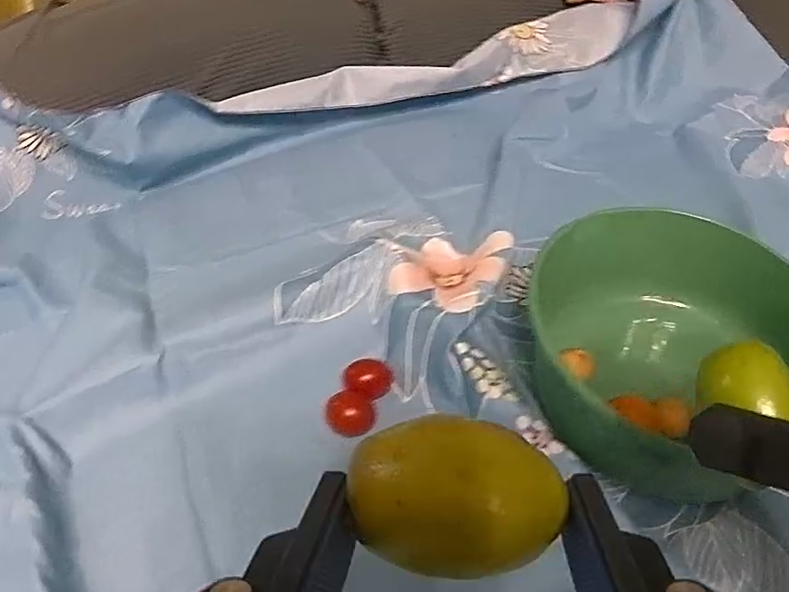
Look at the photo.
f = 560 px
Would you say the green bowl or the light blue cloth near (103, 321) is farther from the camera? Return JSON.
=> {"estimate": "green bowl"}
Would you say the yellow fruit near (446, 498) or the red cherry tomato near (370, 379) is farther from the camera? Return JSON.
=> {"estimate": "red cherry tomato"}
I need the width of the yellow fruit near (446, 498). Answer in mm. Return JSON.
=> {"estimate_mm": 43}
